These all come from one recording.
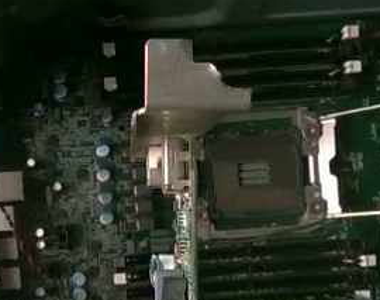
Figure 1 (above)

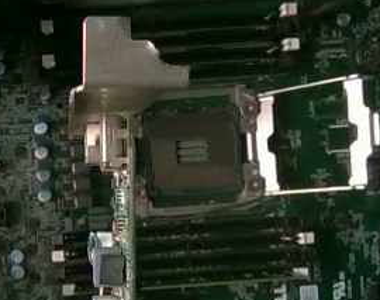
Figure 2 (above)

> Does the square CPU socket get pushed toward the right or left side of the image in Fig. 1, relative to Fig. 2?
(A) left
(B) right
B
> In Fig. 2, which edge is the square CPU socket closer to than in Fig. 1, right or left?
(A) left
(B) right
A
